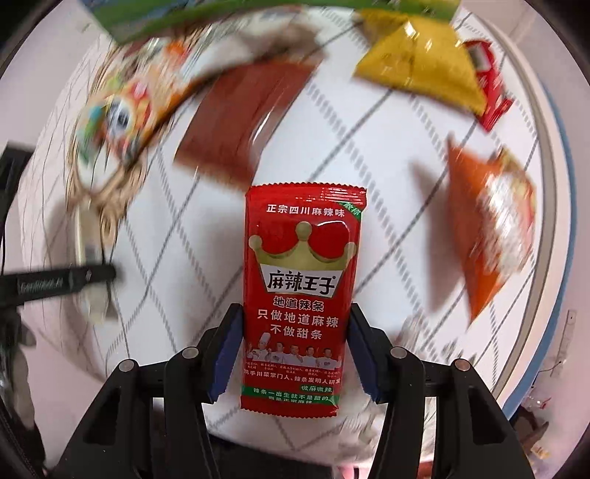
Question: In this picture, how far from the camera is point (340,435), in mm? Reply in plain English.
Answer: Roughly 138 millimeters.

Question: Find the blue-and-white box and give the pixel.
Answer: I can't find the blue-and-white box in this picture.

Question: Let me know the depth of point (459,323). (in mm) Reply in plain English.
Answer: Maybe 123 millimeters.

